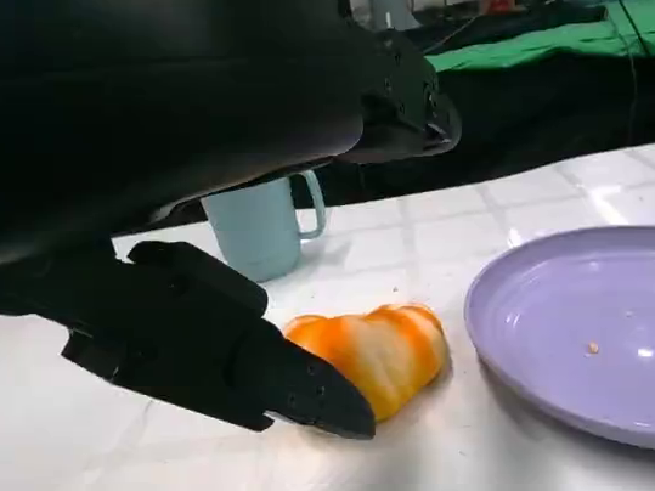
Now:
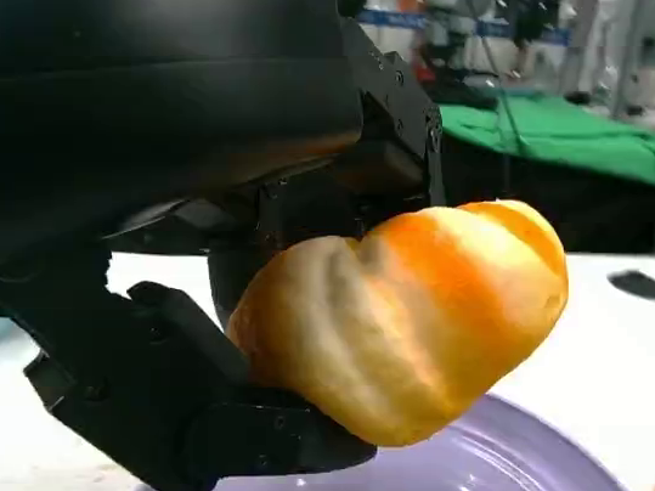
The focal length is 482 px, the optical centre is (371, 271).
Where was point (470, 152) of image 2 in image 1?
[593, 64]
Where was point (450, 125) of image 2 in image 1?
[569, 44]
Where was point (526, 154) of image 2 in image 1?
[651, 52]
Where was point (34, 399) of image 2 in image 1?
[343, 293]
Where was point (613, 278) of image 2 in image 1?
out of view
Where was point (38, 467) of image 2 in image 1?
hidden
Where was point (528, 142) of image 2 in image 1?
[651, 40]
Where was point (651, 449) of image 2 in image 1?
out of view
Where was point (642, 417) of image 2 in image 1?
out of view
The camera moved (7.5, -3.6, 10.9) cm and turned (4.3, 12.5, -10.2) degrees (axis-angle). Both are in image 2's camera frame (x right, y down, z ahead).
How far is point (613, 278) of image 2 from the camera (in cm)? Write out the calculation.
Same point in image 1: out of view, so can't triangulate
Depth ≈ 47.4 cm
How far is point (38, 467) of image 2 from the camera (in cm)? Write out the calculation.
Same point in image 1: hidden, so can't triangulate
Depth ≈ 21.8 cm
